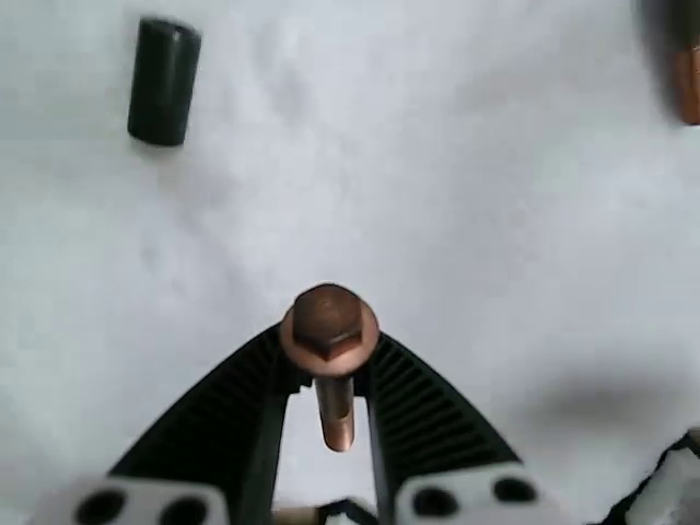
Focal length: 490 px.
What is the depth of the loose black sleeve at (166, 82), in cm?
15.8
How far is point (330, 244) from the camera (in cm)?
19.4
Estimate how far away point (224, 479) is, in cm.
7.9
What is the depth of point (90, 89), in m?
0.168
